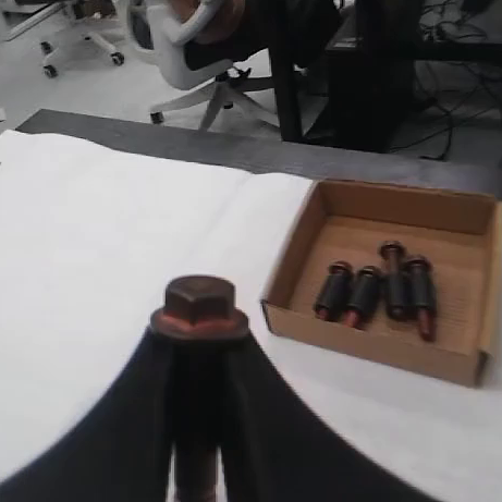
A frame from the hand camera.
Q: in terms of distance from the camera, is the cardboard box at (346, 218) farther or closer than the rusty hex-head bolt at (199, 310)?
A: farther
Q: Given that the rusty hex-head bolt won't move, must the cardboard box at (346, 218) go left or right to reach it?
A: left
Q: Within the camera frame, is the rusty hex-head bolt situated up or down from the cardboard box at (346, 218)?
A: down
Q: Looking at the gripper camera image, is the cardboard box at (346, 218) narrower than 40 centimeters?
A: yep
